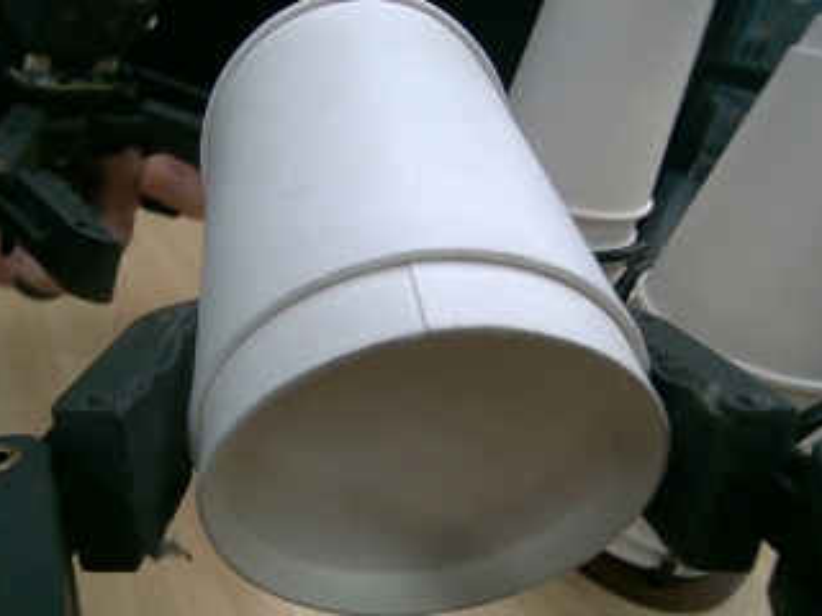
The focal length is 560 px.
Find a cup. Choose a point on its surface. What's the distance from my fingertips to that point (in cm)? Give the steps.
Where the fingertips would meet: pixel (391, 350), depth: about 11.2 cm
Cup: pixel (409, 319), depth: about 5.9 cm
Forward = object depth - fingertip depth = 5.9 - 11.2 = -5.3 cm
Right of the fingertips: about -0.2 cm
Down from the fingertips: about -0.7 cm
Distance = sqrt(forward^2 + right^2 + down^2) = sqrt((-5.3)^2 + (-0.2)^2 + (-0.7)^2) = 5.3 cm
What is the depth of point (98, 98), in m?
0.21
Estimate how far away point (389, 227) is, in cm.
6.9
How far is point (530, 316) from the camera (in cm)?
6.2
